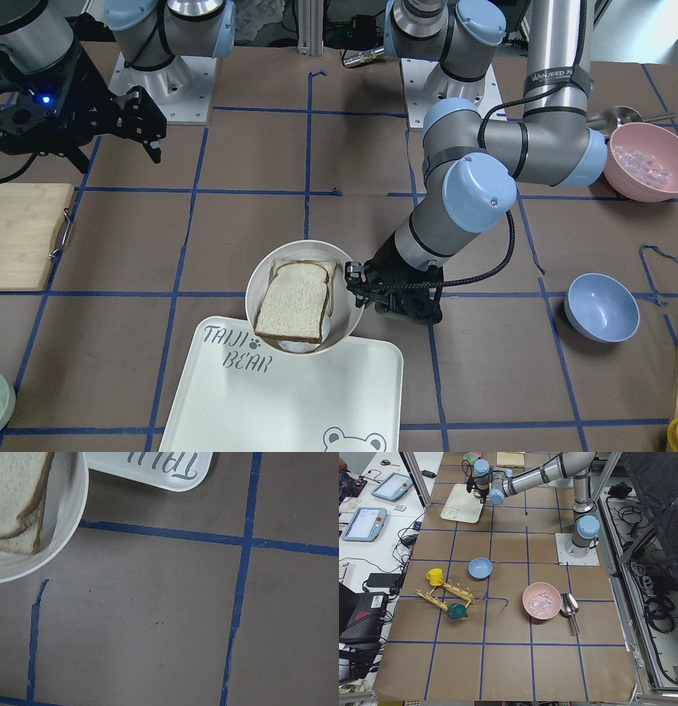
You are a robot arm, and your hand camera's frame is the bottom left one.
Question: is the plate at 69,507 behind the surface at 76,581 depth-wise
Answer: No.

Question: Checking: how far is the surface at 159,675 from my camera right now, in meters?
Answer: 0.509 m.

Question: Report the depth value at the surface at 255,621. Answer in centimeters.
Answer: 48.1 cm.

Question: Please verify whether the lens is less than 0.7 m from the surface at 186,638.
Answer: Yes.

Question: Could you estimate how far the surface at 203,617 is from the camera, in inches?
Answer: 19.2 in.

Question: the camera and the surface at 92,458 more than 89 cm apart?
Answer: No.

